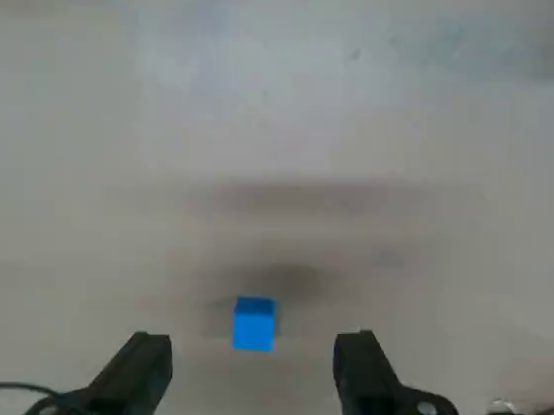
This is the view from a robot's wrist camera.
### how far the point at <442, 5> from the blue magnetic block at pixel <253, 323>
31 cm

### Please tell me the depth of the point at <35, 133> as seen from the camera.
34 cm

### dist the point at <425, 267> to the point at <26, 399>?
43 cm

### Camera-to-blue magnetic block at pixel <253, 323> range?
33 cm

